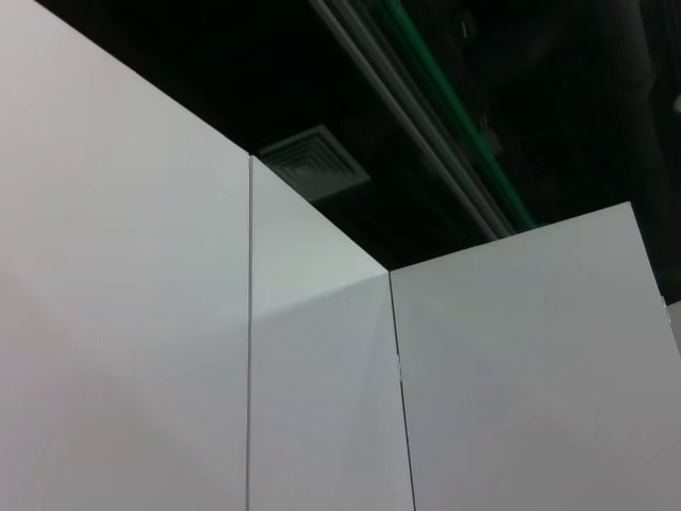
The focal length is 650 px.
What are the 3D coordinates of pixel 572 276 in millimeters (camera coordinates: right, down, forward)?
(435, 33, 1184)

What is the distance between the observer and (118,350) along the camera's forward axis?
604mm

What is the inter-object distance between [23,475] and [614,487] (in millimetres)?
825

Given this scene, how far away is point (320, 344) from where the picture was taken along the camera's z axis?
3.226ft

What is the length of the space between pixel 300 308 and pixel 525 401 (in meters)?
0.434

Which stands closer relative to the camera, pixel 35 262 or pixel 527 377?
pixel 35 262

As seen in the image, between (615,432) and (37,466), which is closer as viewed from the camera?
(37,466)

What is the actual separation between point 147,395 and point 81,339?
8.9 centimetres

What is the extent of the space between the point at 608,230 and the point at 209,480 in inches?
34.24

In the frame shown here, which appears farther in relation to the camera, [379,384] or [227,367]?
[379,384]

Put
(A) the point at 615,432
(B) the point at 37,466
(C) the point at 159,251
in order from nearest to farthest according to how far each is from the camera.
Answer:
(B) the point at 37,466 < (C) the point at 159,251 < (A) the point at 615,432

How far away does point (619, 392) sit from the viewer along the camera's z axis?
3.398ft

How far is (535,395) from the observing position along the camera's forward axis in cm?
110.2

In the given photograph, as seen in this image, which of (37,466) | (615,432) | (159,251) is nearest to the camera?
(37,466)

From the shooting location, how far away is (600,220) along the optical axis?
121.1 cm

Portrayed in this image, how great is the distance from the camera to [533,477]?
1031 millimetres

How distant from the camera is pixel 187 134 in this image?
832 millimetres

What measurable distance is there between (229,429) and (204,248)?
21.6cm

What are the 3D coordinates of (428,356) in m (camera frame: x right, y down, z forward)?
(0.182, 0.188, 1.247)

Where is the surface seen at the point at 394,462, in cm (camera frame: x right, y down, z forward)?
(10.2, 34.2, 108.9)

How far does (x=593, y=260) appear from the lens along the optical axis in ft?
3.872

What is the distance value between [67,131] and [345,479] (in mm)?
585

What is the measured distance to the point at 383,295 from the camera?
1317 mm
